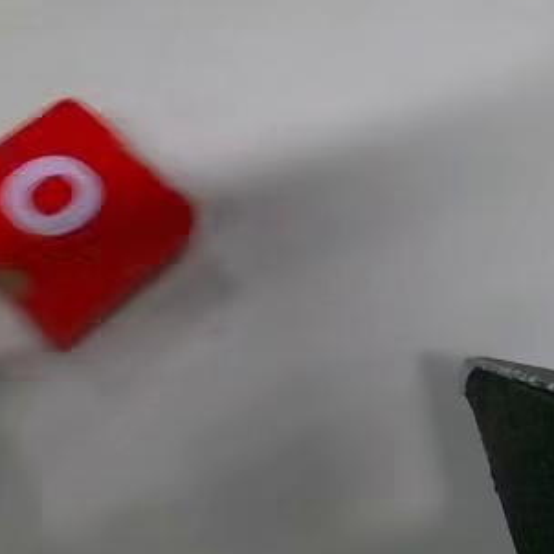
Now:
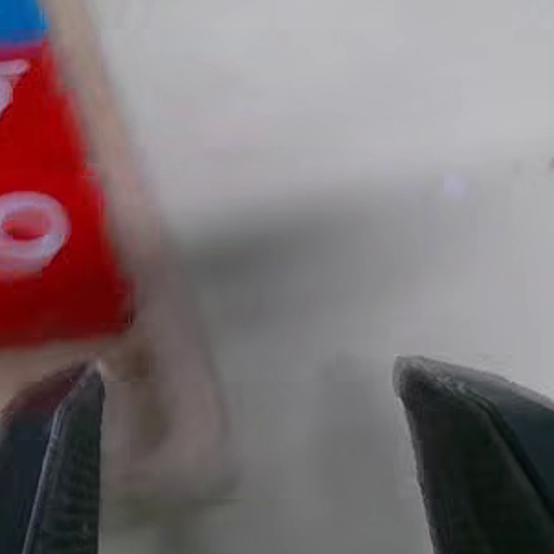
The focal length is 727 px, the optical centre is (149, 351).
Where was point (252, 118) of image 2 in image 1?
out of view
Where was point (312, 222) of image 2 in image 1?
out of view
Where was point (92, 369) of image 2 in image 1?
on the gripper
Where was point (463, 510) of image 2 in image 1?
on the gripper
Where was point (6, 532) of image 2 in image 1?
on the gripper
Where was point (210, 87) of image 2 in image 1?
out of view
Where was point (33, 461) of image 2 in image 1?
on the gripper
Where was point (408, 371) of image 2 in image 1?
on the gripper
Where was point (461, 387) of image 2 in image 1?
on the gripper
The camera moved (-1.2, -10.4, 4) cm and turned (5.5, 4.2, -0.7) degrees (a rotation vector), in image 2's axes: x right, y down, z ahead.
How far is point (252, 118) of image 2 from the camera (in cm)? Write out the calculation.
In image 1: out of view, so can't triangulate
Depth by eye ≈ 16.6 cm
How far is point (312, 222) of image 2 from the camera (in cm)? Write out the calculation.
In image 1: out of view, so can't triangulate
Depth by eye ≈ 15.5 cm
